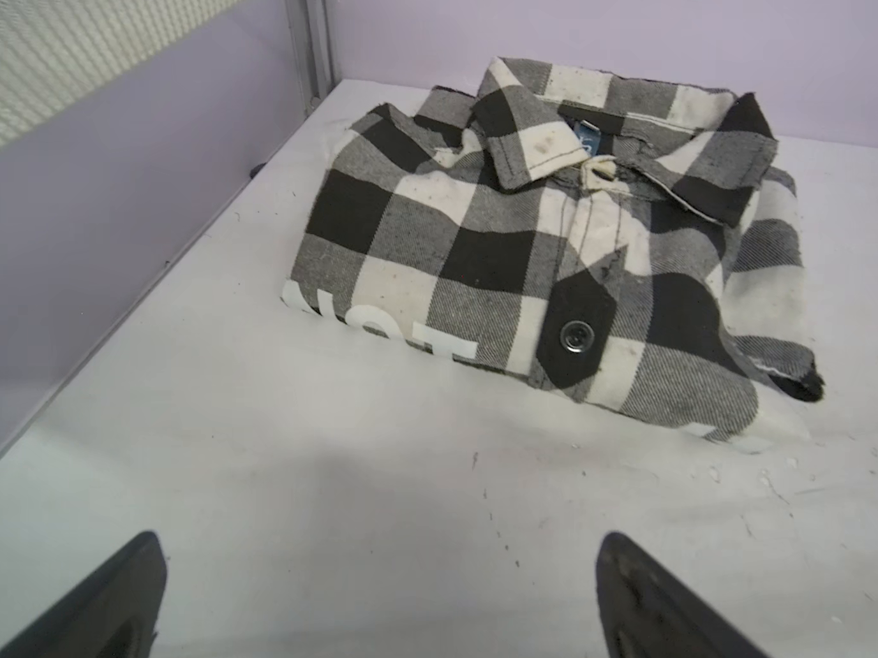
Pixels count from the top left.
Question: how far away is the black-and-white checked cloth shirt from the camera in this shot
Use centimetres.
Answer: 18.5

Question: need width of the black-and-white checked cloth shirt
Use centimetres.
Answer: 24.3

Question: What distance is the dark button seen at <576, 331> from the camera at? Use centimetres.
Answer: 17.8

